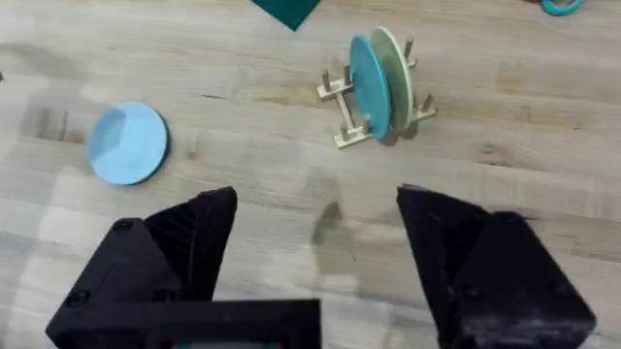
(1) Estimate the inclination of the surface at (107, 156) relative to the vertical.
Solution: 87°
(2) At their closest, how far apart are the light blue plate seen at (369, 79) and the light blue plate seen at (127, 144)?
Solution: 25.4 centimetres
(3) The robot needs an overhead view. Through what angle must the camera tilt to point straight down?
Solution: 11°
